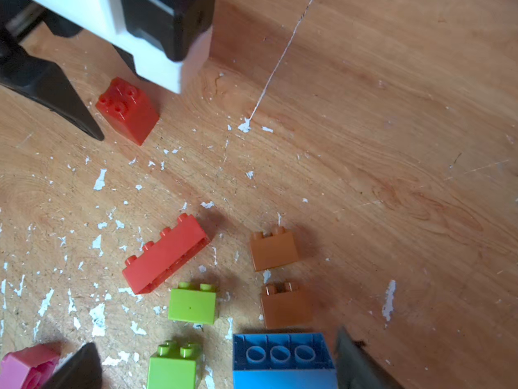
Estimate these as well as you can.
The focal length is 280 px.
[INFO] fingertip centering move for the blue brick at (x=282, y=366): Right by 0.041 m / down by 0.082 m.
[INFO] the blue brick at (x=282, y=366) depth along approach from the fingertips: 0.052 m.
[INFO] fingertip distance (the lime green brick at (x=192, y=301)): 0.096 m.
